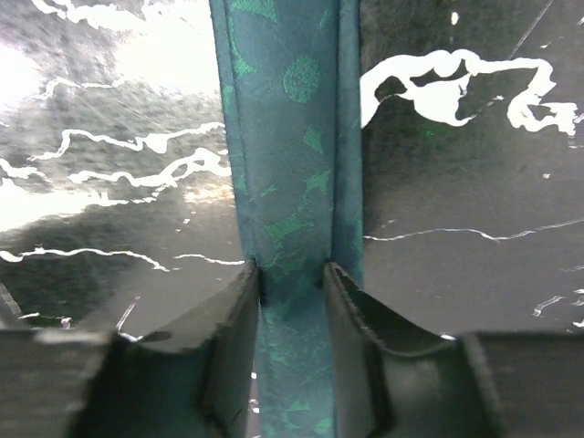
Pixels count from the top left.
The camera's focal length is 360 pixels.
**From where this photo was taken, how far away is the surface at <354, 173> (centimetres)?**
13 cm

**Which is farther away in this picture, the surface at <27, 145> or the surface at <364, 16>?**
The surface at <27, 145>

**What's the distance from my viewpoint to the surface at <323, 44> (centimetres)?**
10 cm

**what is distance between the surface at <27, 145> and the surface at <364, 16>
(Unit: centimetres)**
13 cm

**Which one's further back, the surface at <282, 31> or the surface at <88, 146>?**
The surface at <88, 146>

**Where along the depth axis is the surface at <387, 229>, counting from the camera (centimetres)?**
14 cm

